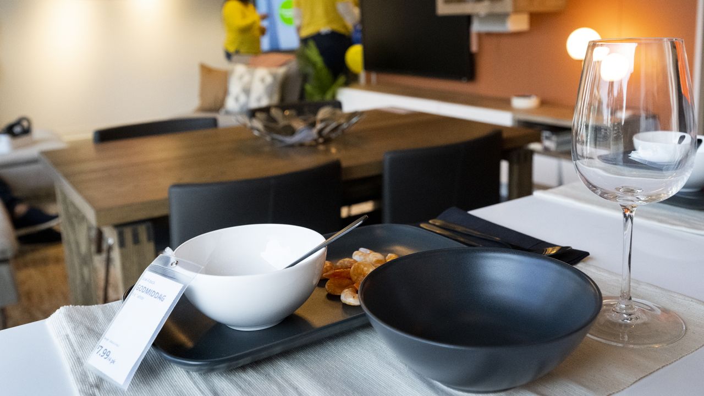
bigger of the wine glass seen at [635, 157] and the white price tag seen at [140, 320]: wine glass
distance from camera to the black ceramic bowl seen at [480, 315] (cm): 74.5
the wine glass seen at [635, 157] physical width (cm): 8.6
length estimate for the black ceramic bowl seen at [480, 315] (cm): 16.8
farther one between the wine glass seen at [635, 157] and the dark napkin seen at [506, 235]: dark napkin
